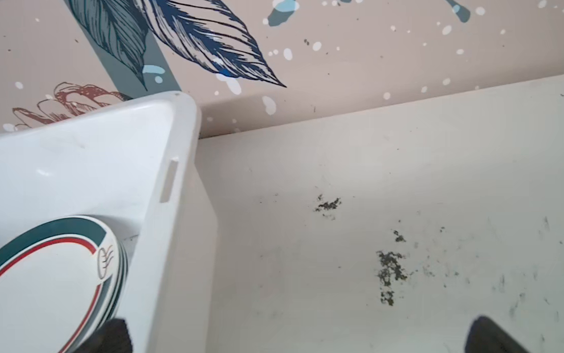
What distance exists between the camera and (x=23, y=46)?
438 millimetres

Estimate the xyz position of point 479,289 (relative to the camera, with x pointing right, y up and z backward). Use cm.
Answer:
(16.3, -8.5, -28.5)

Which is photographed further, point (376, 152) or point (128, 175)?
point (376, 152)

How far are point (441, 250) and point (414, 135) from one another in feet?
0.467

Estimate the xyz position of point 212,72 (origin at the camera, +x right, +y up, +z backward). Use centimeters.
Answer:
(-9.1, 13.1, -45.1)

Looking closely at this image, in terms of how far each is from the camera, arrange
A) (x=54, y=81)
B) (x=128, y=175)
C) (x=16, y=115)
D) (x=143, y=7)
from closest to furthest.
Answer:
(x=128, y=175) < (x=143, y=7) < (x=54, y=81) < (x=16, y=115)

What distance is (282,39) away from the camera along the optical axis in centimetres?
41.4

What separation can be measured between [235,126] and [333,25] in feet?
0.641

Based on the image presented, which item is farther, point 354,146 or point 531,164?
point 354,146

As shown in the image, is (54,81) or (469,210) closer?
(469,210)

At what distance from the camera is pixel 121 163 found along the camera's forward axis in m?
0.350

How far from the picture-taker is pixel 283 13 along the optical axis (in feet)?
1.285

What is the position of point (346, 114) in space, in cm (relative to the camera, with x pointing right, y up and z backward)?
(8.8, 8.1, -45.6)

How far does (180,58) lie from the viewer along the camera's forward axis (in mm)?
440

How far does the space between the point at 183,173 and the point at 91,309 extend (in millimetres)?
186

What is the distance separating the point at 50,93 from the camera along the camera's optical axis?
19.13 inches

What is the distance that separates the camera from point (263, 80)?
1.491ft

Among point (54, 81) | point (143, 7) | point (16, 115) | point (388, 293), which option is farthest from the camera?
point (16, 115)

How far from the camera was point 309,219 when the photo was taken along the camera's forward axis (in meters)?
0.369

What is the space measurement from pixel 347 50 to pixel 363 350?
30.9 cm

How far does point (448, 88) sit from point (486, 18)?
3.65 inches

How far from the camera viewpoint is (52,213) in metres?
0.407
